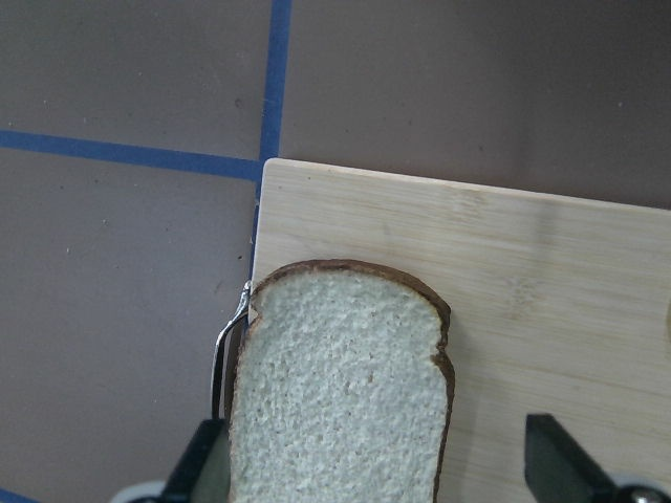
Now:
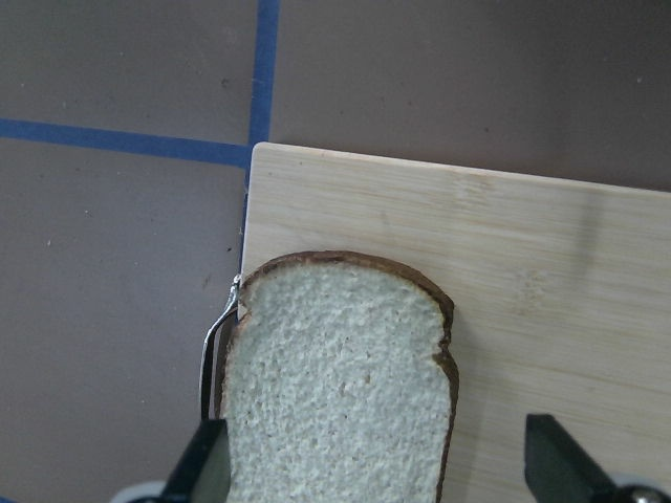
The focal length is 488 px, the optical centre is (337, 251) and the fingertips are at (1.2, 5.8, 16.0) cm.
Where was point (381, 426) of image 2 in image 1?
[383, 422]
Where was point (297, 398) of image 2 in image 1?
[304, 397]
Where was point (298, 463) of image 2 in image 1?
[304, 458]
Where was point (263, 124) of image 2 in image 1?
[273, 140]
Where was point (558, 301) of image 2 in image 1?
[546, 306]
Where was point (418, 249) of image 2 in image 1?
[418, 258]
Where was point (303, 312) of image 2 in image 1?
[310, 316]
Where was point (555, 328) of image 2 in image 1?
[543, 331]
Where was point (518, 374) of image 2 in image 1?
[509, 374]
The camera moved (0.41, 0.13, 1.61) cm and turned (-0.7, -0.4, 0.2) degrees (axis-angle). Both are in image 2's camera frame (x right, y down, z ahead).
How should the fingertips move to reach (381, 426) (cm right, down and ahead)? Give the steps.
In image 1: (383, 422)
Lens distortion: small, but the parallax is too slight for a reliable depth
Estimated depth ~ 20.3 cm
Right of the camera = (x - centre x) * depth / focal length = (381 - 337) * 20.3 / 488 = 1.8 cm
Down from the camera = (y - centre y) * depth / focal length = (426 - 251) * 20.3 / 488 = 7.3 cm
Offset = (right, down, depth) - fingertips = (1.8, 7.3, 20.3) - (1.2, 5.8, 16.0) = (0.6, 1.5, 4.3) cm
Between the fingers? no
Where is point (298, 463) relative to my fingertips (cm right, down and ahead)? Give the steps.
In image 1: (304, 458)
Lens distortion: small
Corrected for the turn = (304, 458) rotated by (0.7, 0.4, -0.2) degrees = (308, 451)
Shift in y = 451 - 463 = -12 px
Pixels from centre = 451 - 251 = 200 px
Depth = (focal length * move down - pixels from centre * move ahead) / shift = (488 * 0.13 - 200 * 1.61) / (-12) = (63.44 - 322) / (-12) = -258.56 / (-12) = 21.5 cm
Right of the camera = (x - centre x) * depth / focal length = (298 - 337) * 21.5 / 488 = -1.7 cm
Down from the camera = (y - centre y) * depth / focal length = (463 - 251) * 21.5 / 488 = 9.3 cm
Offset = (right, down, depth) - fingertips = (-1.7, 9.3, 21.5) - (1.2, 5.8, 16.0) = (-2.9, 3.5, 5.5) cm
Between the fingers? no
